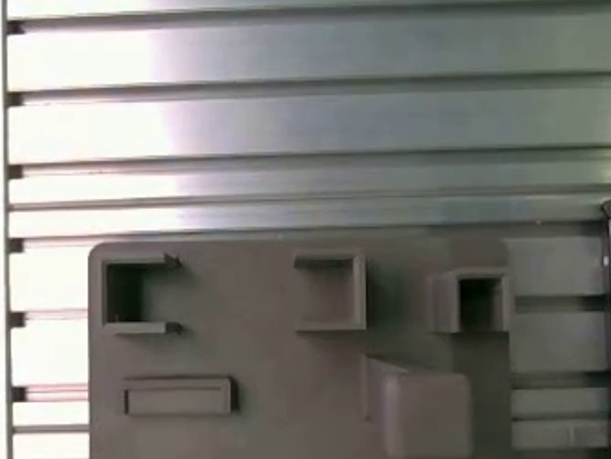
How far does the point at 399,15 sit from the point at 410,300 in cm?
15.4

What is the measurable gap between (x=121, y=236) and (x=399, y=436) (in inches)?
8.28

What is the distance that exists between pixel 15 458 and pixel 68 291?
0.306ft

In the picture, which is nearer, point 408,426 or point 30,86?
point 408,426

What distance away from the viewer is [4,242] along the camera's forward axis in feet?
1.248

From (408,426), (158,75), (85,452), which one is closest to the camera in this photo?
(408,426)

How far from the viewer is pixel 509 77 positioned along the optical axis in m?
0.400

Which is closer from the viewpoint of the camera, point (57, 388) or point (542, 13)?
point (57, 388)

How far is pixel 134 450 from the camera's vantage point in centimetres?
36.1

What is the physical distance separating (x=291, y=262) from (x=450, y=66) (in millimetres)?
136

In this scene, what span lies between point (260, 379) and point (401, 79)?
176mm

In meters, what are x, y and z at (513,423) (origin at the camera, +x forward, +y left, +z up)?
(0.377, -0.108, -0.102)

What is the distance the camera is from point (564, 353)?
382 mm

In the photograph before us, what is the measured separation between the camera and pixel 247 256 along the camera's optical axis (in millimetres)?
378

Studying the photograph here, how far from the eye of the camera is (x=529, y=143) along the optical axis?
1.299ft

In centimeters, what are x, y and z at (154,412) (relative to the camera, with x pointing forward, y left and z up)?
(35.7, 7.7, -9.3)

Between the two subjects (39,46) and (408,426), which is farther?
(39,46)

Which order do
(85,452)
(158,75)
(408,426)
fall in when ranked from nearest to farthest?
1. (408,426)
2. (85,452)
3. (158,75)

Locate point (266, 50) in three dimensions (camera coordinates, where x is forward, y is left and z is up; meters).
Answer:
(0.398, 0.022, 0.096)

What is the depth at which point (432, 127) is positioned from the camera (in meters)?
0.396

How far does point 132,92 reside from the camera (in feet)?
1.294

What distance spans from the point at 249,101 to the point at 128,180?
0.077 metres

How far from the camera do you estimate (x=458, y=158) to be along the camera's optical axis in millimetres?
394
